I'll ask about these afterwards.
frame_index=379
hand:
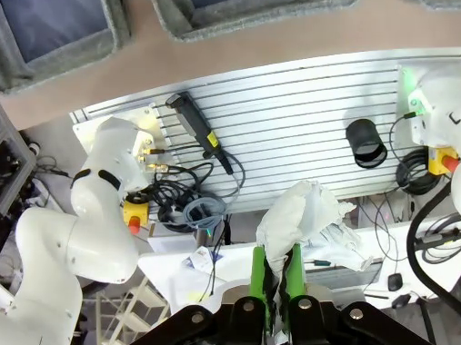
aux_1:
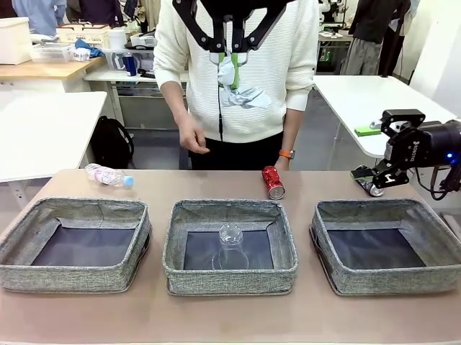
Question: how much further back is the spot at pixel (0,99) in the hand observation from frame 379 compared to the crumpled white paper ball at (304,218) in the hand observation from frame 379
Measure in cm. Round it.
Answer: 46 cm

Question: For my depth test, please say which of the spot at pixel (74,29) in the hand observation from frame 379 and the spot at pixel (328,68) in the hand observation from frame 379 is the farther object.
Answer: the spot at pixel (328,68) in the hand observation from frame 379

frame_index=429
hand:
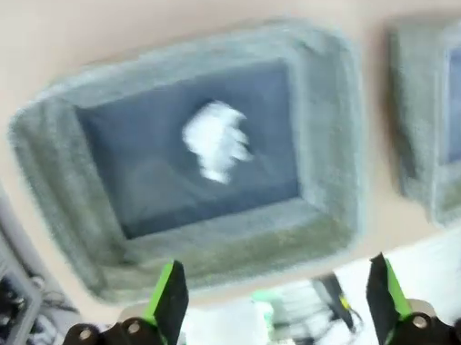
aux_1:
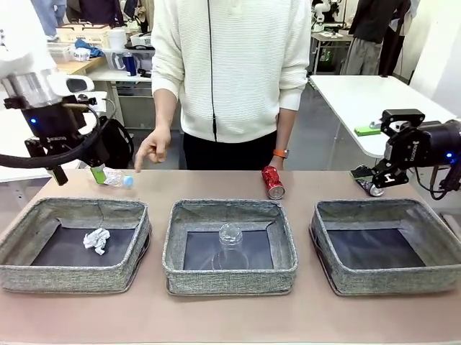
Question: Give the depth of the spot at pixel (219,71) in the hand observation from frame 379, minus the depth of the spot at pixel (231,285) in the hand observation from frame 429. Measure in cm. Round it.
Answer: 25 cm

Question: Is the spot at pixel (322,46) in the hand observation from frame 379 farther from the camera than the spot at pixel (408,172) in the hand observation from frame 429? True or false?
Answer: true

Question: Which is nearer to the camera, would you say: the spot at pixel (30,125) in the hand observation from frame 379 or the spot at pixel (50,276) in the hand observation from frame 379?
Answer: the spot at pixel (50,276) in the hand observation from frame 379

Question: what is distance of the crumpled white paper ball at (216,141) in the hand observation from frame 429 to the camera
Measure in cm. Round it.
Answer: 29 cm

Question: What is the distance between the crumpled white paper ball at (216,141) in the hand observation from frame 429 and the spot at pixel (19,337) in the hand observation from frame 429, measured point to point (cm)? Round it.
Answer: 145 cm

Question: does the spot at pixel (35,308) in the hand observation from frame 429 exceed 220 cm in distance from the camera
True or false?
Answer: false

